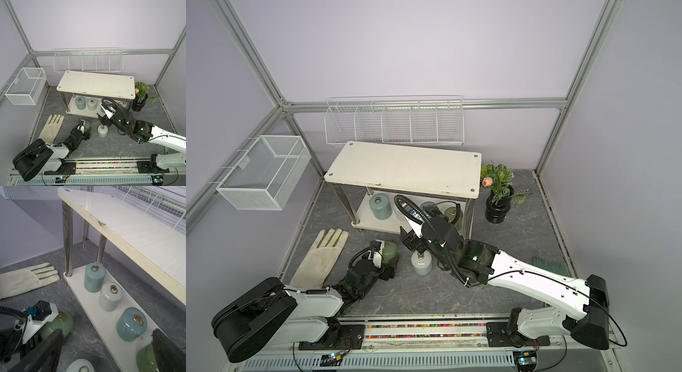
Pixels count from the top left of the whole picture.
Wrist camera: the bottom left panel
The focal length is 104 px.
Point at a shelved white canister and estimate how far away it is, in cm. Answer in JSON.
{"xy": [110, 297], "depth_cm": 33.4}
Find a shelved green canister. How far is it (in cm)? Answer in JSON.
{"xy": [145, 358], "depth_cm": 26.4}
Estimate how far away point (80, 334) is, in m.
0.373
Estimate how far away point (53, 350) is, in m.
0.083
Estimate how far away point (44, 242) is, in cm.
60.3
